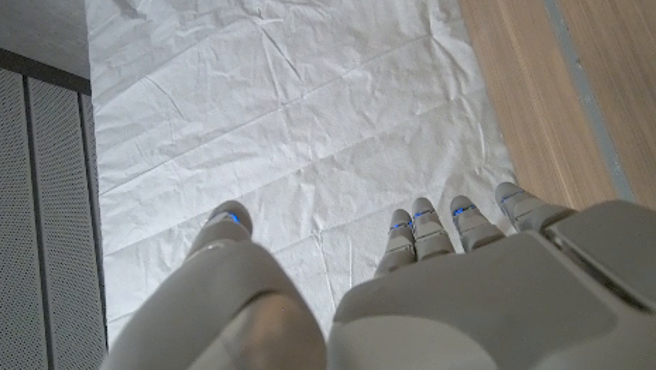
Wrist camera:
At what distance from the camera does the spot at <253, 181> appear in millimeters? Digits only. 604
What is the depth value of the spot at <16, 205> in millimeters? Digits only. 1201
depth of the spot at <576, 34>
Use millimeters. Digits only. 209
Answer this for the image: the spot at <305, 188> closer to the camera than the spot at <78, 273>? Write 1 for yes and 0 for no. 1
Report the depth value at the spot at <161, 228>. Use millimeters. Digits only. 670
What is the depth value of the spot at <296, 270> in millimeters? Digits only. 549
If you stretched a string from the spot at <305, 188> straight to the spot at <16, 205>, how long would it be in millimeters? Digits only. 1231
